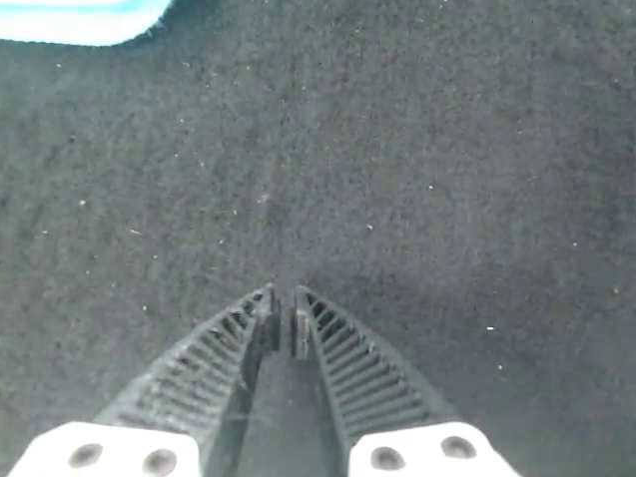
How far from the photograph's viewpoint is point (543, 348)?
13.3 cm

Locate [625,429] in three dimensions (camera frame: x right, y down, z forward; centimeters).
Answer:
(8.7, 5.4, 13.0)

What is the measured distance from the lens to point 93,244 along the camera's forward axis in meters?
0.143

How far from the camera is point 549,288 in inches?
5.30

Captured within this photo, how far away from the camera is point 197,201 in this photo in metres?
0.142

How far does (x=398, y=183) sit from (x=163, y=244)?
7.6 cm

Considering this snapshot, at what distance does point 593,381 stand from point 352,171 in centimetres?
9.2

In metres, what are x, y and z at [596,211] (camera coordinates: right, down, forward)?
(0.084, -0.008, 0.139)

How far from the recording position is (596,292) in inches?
5.28

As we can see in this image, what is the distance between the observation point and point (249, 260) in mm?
139

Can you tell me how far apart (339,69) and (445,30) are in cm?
3.9

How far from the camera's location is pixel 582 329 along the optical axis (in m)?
0.133

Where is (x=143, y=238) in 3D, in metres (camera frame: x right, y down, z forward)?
(-0.055, 0.000, 0.143)

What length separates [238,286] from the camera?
138 millimetres

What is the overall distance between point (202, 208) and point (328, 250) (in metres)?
0.042

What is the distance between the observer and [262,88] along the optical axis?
5.72 inches

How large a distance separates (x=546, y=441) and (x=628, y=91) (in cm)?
11.4

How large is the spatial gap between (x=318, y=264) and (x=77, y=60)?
109 millimetres
